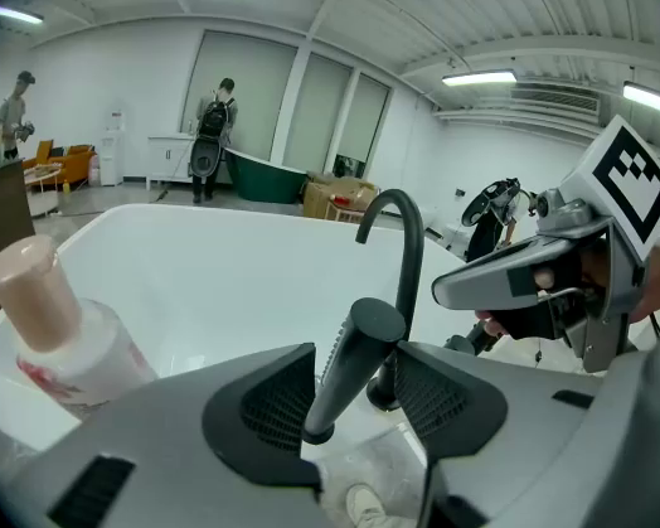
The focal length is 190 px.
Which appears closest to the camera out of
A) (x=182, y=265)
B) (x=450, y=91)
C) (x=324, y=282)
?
(x=182, y=265)

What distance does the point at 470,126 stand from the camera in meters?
2.490

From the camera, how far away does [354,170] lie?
3.426 m

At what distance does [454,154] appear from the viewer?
2929 millimetres

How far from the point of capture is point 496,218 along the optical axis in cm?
159.8

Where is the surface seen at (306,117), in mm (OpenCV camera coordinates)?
(-441, -2400, 2640)

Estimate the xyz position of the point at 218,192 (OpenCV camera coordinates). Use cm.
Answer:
(-168.6, -103.8, 255.4)

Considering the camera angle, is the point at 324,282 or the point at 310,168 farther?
the point at 310,168

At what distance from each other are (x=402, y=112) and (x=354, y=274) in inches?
142.57

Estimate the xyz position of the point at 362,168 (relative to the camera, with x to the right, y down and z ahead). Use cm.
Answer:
(60.9, -188.9, 342.7)

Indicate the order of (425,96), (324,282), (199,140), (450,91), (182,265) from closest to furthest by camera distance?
(182,265), (324,282), (199,140), (450,91), (425,96)

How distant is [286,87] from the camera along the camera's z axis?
2224 mm

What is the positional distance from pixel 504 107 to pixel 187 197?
4.834 metres

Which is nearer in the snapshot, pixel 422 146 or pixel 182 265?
pixel 182 265

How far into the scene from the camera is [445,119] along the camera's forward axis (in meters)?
2.914

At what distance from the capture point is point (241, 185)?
7.984ft

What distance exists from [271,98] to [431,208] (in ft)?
11.819

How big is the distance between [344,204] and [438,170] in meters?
2.829

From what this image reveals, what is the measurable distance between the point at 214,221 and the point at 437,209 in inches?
156.00

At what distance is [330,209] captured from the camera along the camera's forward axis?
6.800ft

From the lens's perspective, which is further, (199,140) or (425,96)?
(425,96)

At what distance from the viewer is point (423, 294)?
1.023 meters

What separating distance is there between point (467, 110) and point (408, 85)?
115.0cm
